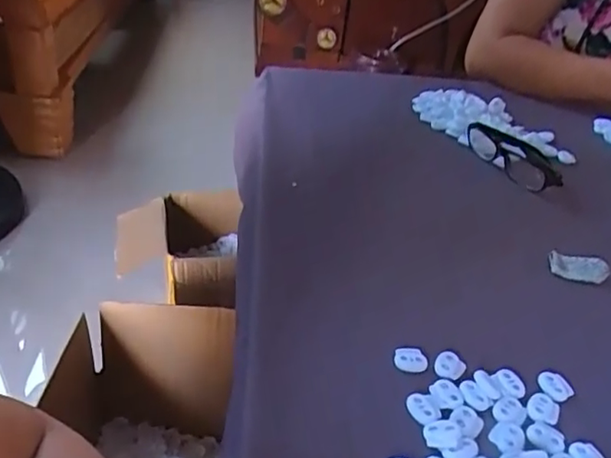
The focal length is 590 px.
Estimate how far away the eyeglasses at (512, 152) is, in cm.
67.2
